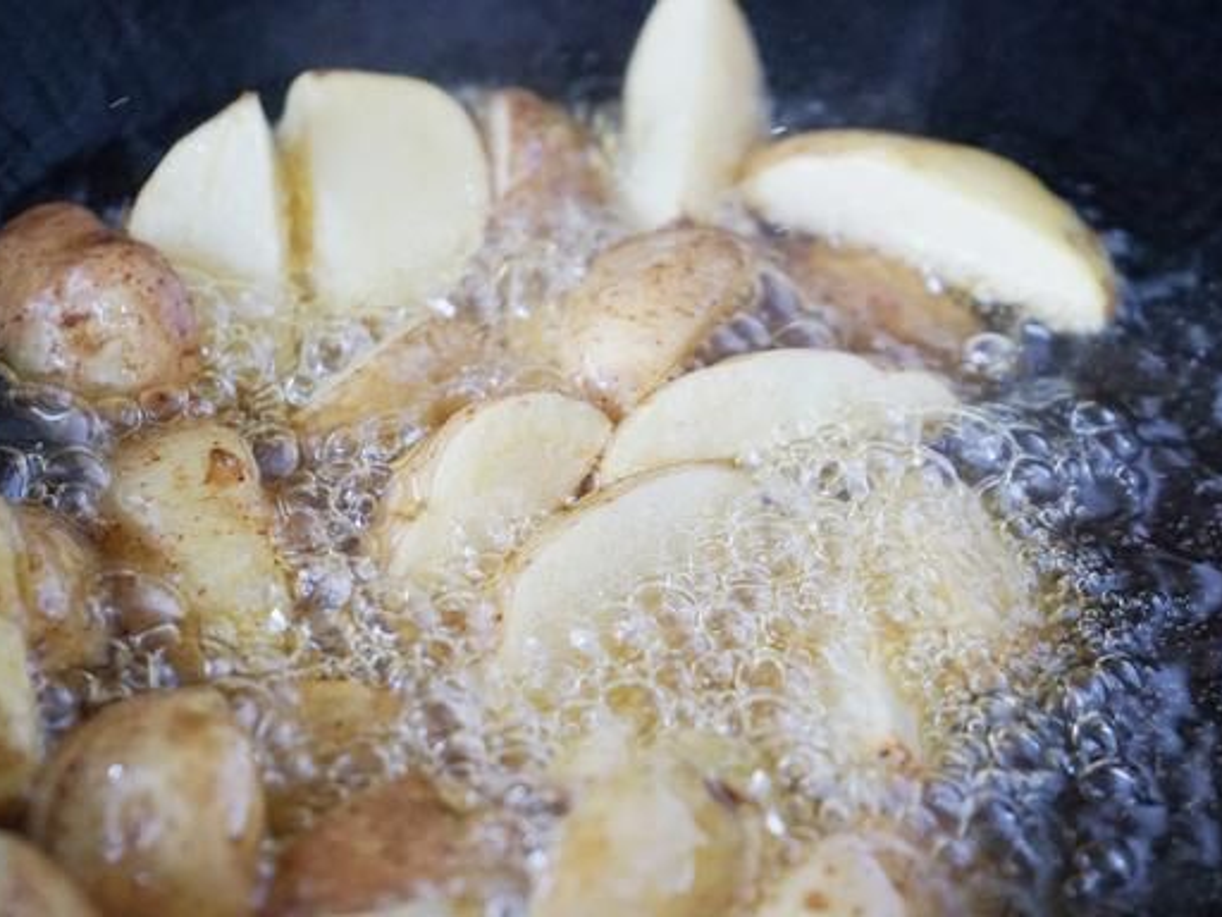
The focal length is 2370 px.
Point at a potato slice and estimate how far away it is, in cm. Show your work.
Position in the image: (939, 218)
Edges: (753, 156), (1111, 280)
Span in the image = √((1111 - 753)² + (280 - 156)²) = 379 px
Physical span ≈ 7.1 cm
Depth = focal length · physical span / span in the image = 2370 · 7.1 / 379 = 44.4 cm
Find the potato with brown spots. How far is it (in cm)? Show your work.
Position in the image: (204, 538)
Edges: (149, 433), (270, 667)
Span in the image = √((270 - 149)² + (667 - 433)²) = 263 px
Physical span ≈ 4.2 cm
Depth = focal length · physical span / span in the image = 2370 · 4.2 / 263 = 37.8 cm
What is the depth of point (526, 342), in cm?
43.2
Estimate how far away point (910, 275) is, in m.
0.45
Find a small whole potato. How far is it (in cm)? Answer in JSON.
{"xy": [82, 304], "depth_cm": 40.0}
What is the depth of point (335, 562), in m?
0.39
